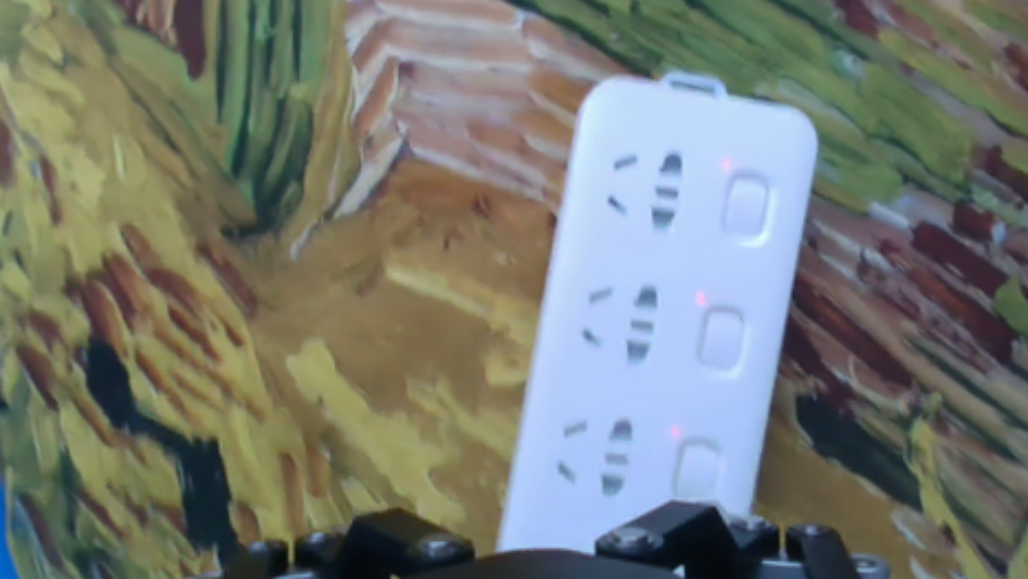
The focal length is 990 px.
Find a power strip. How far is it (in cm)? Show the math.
Position in the image: (690, 177)
Edges: (545, 302), (781, 346)
Span in the image = √((781 − 545)² + (346 − 302)²) = 240 px
Physical span ≈ 7.3 cm
Depth = focal length × physical span / span in the image = 990 × 7.3 / 240 = 30.1 cm
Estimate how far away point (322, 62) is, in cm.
32.2
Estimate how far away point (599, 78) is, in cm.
32.7
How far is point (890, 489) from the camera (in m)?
0.336
